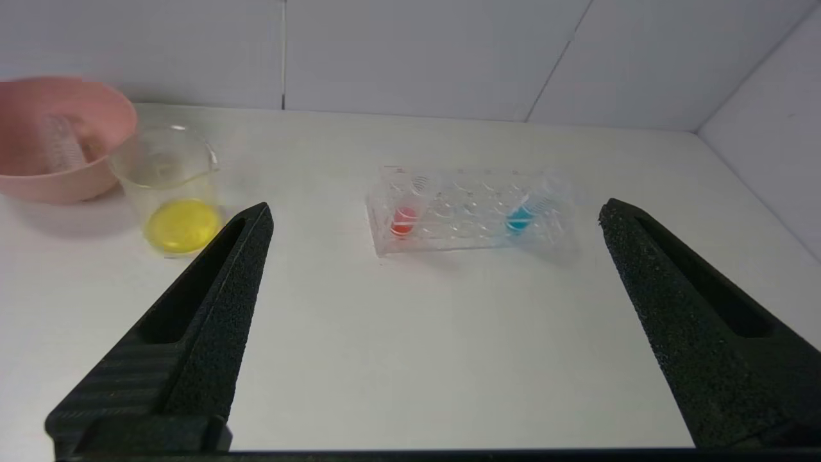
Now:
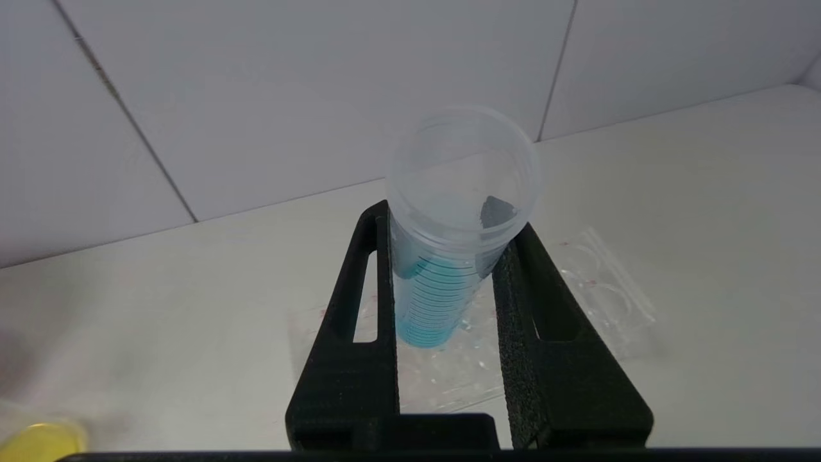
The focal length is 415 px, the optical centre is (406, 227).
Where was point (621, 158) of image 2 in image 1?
[577, 146]
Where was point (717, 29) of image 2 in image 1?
[652, 78]
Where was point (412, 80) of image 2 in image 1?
[465, 52]
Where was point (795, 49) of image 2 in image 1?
[694, 108]
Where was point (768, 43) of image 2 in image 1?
[680, 98]
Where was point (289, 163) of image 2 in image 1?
[366, 85]
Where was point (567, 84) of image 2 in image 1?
[555, 86]
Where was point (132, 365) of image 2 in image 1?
[246, 184]
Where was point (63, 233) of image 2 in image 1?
[195, 88]
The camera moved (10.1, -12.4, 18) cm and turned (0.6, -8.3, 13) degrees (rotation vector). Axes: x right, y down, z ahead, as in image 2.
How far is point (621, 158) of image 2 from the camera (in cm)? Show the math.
Match in image 1: (577, 146)
Lens distortion: small
With the camera's turn undone = (577, 146) rotated by (-0.6, 8.3, -13) degrees = (627, 99)
Parallax in y = 99 - 158 = -59 px
Pixels from centre = 99 - 227 = -128 px
Depth = (focal length * move down - pixels from centre * move ahead) / parallax = (415 * (-12.4) - (-128) * 18) / (-59) = (-5146 - (-2304)) / (-59) = -2842 / (-59) = 48.2 cm
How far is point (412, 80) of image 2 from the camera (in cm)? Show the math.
Match in image 1: (465, 52)
Lens distortion: small
With the camera's turn undone = (465, 52) rotated by (-0.6, 8.3, -13) degrees = (485, 37)
Parallax in x = 485 - 412 = 73 px
Pixels from centre = 485 - 406 = 79 px
Depth = (focal length * move right - pixels from centre * move ahead) / parallax = (415 * 10.1 - 79 * 18) / 73 = (4191.5 - 1422) / 73 = 2769.5 / 73 = 37.9 cm
